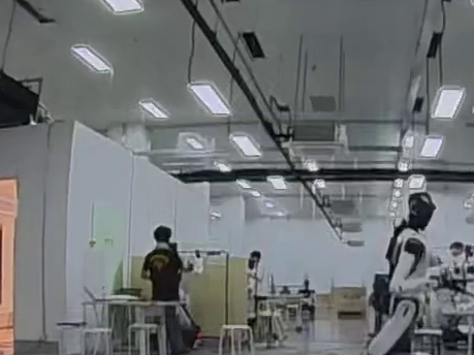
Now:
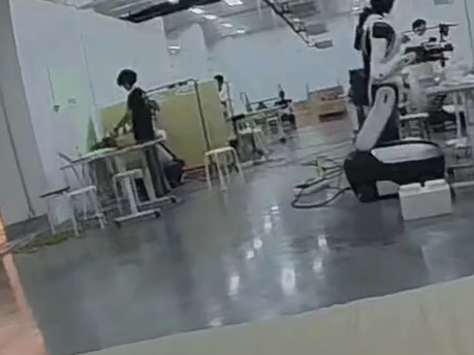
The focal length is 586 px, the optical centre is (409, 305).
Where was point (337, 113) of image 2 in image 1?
[356, 312]
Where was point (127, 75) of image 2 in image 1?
[163, 231]
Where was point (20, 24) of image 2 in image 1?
[77, 152]
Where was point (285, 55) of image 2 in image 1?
[317, 246]
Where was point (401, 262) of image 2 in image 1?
out of view
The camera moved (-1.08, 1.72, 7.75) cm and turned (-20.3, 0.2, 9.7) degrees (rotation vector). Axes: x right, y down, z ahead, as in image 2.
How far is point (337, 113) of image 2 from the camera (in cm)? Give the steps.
Same point in image 1: (356, 312)
Lens distortion: too large to triangulate
Depth by eye ≈ 666.4 cm
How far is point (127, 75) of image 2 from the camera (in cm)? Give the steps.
Same point in image 1: (163, 231)
Lens distortion: too large to triangulate
Depth by eye ≈ 602.3 cm
